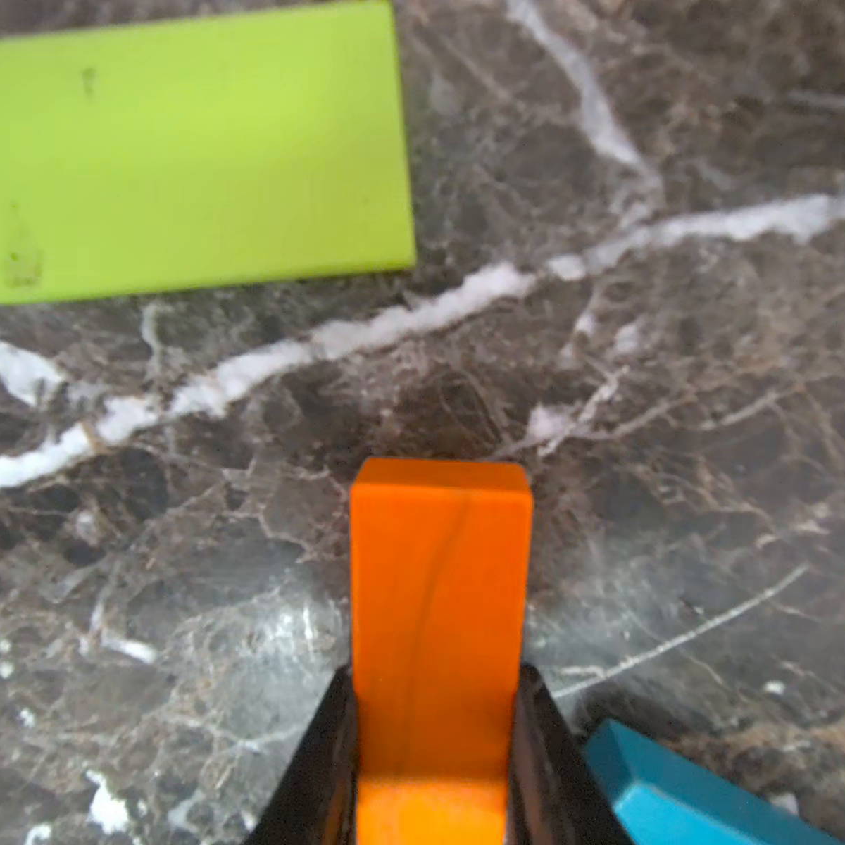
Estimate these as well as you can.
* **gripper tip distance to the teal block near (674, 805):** 4.9 centimetres
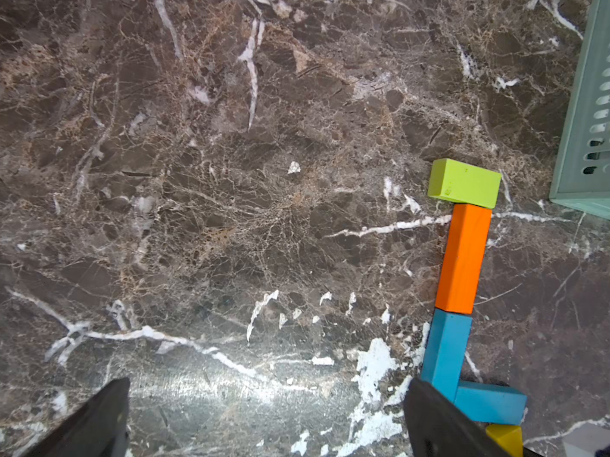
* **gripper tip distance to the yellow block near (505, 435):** 33.0 centimetres
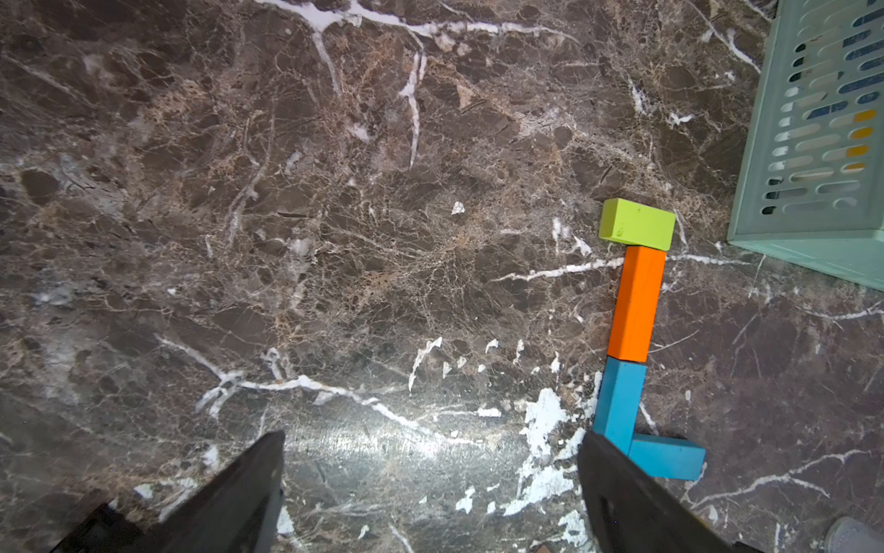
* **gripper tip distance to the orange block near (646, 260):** 24.7 centimetres
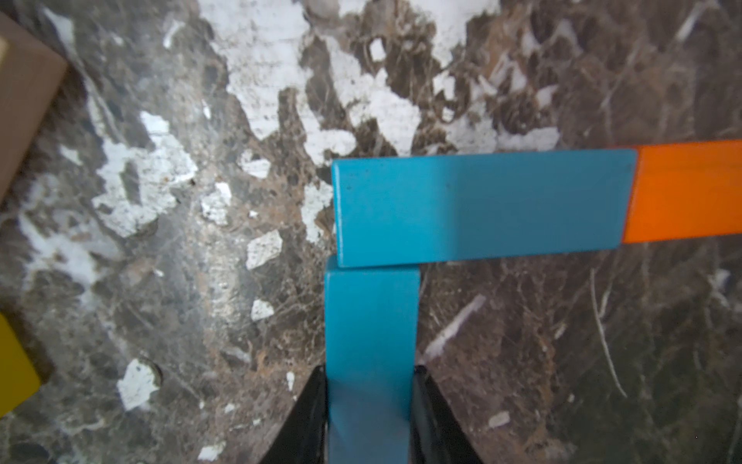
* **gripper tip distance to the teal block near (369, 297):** 3.8 centimetres
